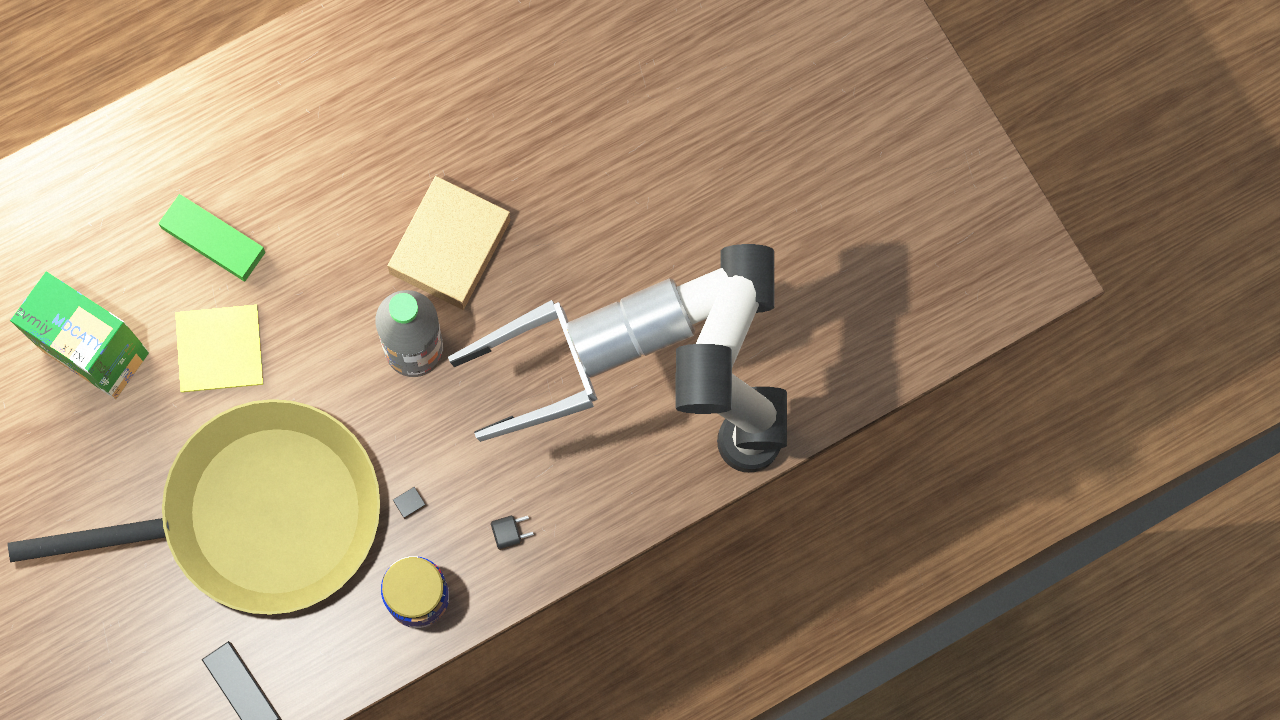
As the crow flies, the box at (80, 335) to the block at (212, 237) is 0.23 m.
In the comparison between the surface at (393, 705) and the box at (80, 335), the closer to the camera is the box at (80, 335).
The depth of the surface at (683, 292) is 2.27 m.
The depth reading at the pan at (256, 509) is 2.50 m.
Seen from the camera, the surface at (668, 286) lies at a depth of 2.26 m.
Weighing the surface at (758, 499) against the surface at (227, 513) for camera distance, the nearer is the surface at (227, 513).
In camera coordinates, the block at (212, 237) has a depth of 2.54 m.
